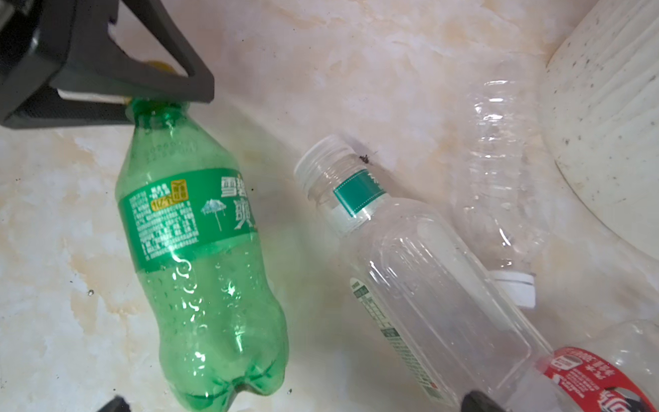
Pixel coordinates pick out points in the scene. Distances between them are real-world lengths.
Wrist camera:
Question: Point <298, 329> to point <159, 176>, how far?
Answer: approx. 5 inches

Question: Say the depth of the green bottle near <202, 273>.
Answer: approx. 5 inches

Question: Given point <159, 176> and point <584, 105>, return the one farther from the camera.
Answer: point <584, 105>

